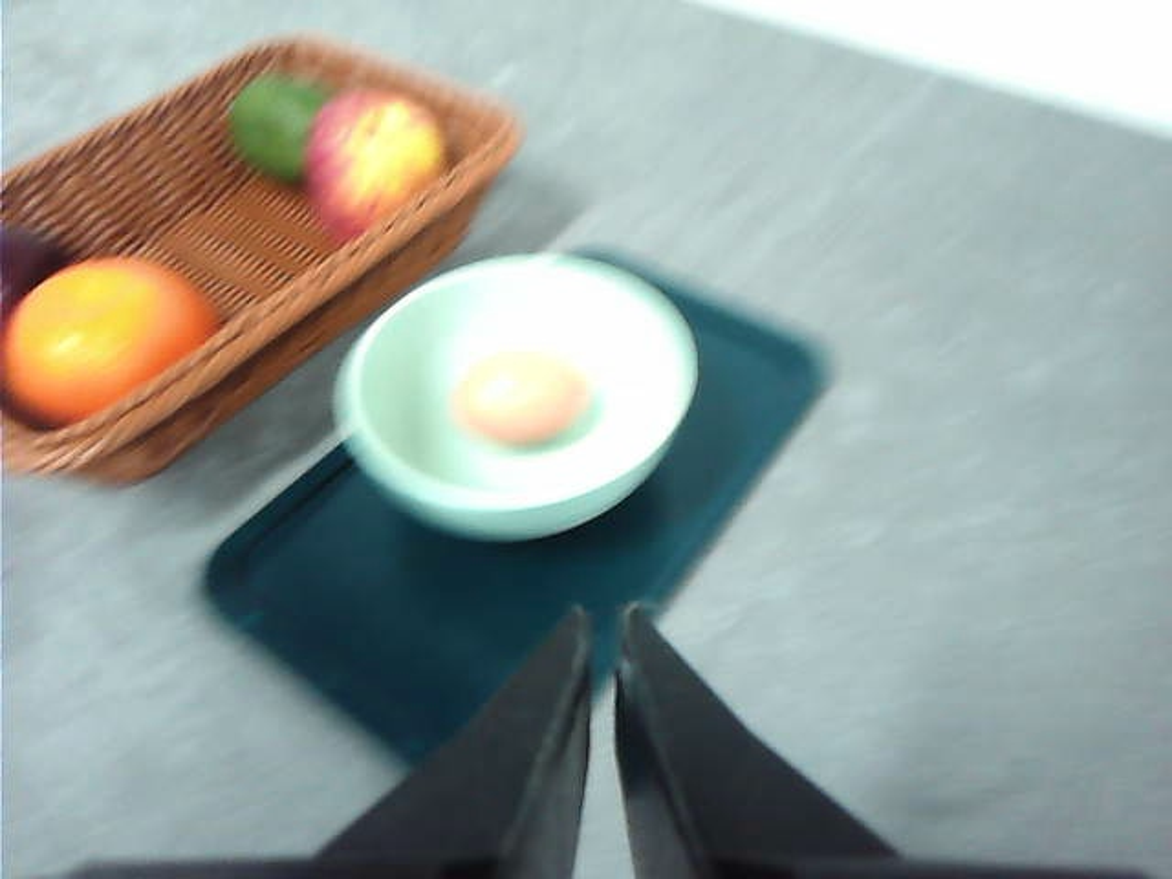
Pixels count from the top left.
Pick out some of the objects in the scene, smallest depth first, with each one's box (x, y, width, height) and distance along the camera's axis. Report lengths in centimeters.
1. dark green tray: [207, 253, 613, 507]; 31.8 cm
2. orange fruit: [4, 258, 214, 167]; 32.6 cm
3. brown egg: [452, 352, 138, 93]; 34.8 cm
4. light green bowl: [335, 255, 363, 285]; 35.2 cm
5. dark purple eggplant: [0, 225, 70, 94]; 36.2 cm
6. red yellow apple: [306, 90, 141, 150]; 40.1 cm
7. brown wicker basket: [2, 38, 518, 444]; 45.5 cm

